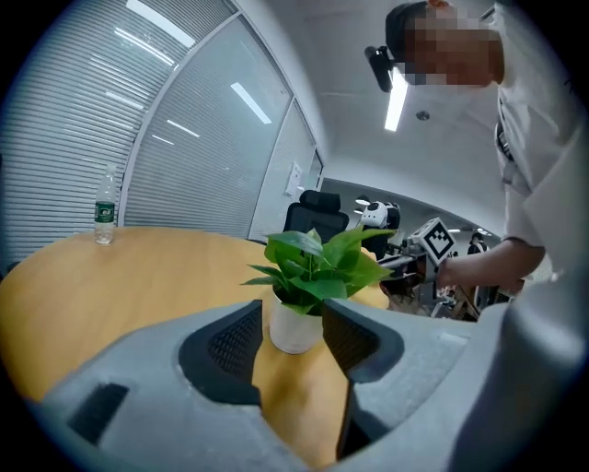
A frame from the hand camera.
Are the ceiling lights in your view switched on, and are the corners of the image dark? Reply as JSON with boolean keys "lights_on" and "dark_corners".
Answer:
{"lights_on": true, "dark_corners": true}
camera to pixel column 273, row 184 distance pls
No need to be exact.
Answer:
1586 millimetres
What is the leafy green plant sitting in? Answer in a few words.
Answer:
A white pot
Say how much deeper pixel column 247, row 137 sits than the small white pot at column 293, row 336. No need to be exact.
Answer:
850 millimetres
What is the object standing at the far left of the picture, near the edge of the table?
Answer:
It is a clear plastic bottle with a green label.
How far from the camera would you say pixel column 265, row 145 is? No need to be exact.
Answer:
1243 millimetres
Check which of pixel column 297, row 192 and pixel column 353, row 255 is farther from the camera.
Answer:
pixel column 297, row 192
